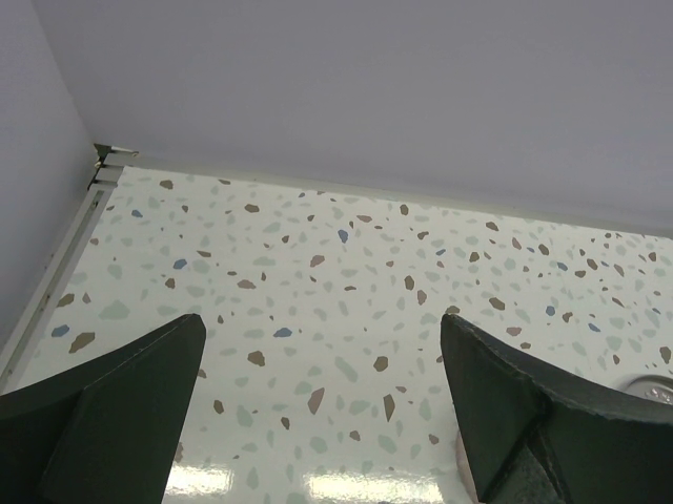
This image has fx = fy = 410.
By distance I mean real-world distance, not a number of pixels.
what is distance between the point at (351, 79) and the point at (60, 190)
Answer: 37.5 cm
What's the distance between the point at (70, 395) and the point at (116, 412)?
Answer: 1.5 cm
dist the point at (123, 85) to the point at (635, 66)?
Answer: 58.5 cm
